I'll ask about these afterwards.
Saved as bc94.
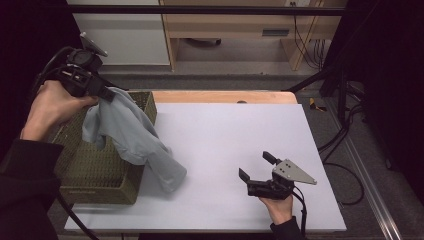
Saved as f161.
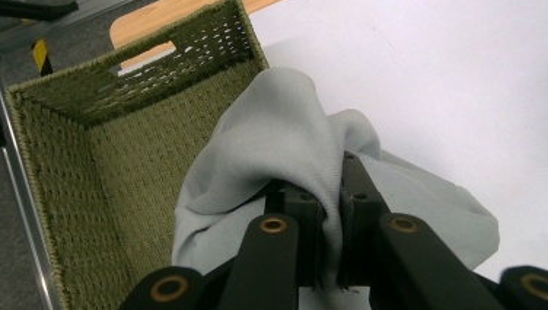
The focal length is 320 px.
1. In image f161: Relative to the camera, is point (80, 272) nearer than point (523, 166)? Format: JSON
{"result": true}
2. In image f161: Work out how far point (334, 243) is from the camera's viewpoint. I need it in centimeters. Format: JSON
{"result_cm": 8.4}
